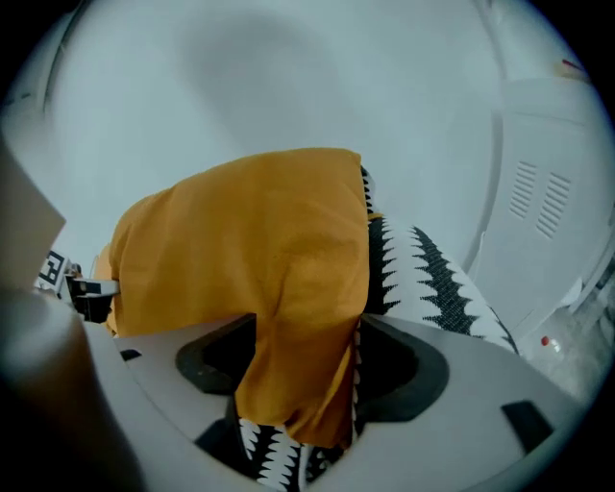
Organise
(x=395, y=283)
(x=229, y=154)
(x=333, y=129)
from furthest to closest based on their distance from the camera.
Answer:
(x=229, y=154) > (x=333, y=129) > (x=395, y=283)

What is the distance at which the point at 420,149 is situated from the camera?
21.1 centimetres

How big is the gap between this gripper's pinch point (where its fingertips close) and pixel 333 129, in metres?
0.280

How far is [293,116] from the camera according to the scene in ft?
0.681

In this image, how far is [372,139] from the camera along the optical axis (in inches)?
8.59

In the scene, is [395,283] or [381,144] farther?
[381,144]

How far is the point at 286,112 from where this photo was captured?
8.04 inches

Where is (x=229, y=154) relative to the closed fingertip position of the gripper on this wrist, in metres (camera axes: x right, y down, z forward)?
(-0.151, -0.232, 0.141)

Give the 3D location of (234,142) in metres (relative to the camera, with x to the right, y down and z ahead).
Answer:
(-0.142, -0.196, 0.235)

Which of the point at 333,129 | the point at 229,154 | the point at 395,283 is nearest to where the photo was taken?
the point at 395,283

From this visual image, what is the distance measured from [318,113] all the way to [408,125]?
0.559 ft

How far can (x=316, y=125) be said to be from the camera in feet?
0.703

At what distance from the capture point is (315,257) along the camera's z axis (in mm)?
94

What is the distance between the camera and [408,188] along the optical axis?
0.258 metres

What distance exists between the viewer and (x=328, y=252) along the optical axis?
3.75 inches

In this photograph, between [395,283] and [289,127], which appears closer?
[395,283]

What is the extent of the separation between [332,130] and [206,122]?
0.843ft

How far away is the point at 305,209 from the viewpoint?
0.102 metres

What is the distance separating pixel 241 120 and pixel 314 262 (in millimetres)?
298

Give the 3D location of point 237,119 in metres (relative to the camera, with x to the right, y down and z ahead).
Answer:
(-0.131, -0.232, 0.210)

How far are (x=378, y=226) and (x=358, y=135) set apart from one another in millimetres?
172

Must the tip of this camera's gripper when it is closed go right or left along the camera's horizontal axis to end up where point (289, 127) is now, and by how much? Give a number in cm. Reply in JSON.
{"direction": "left", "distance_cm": 2.4}

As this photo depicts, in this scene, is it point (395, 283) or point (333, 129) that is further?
point (333, 129)

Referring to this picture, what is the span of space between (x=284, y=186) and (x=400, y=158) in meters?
0.261

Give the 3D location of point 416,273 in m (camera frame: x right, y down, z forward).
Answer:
(0.100, 0.029, 0.111)

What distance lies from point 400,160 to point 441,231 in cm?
22.9
